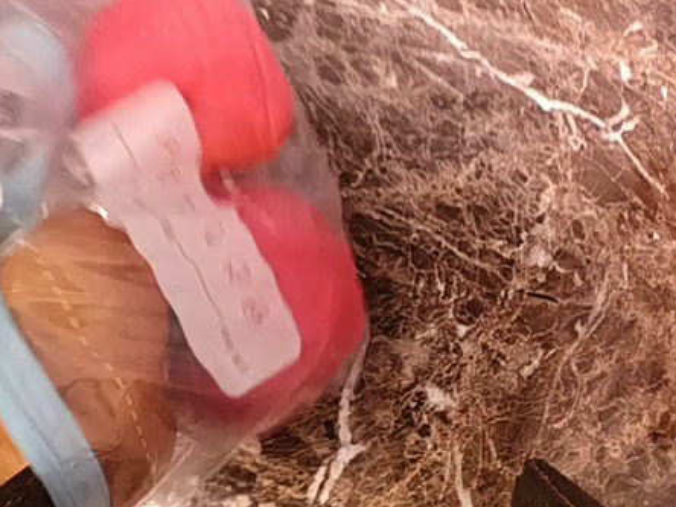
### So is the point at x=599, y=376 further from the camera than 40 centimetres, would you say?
nope

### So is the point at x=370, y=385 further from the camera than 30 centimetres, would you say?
nope

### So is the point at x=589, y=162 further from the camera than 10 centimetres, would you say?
yep

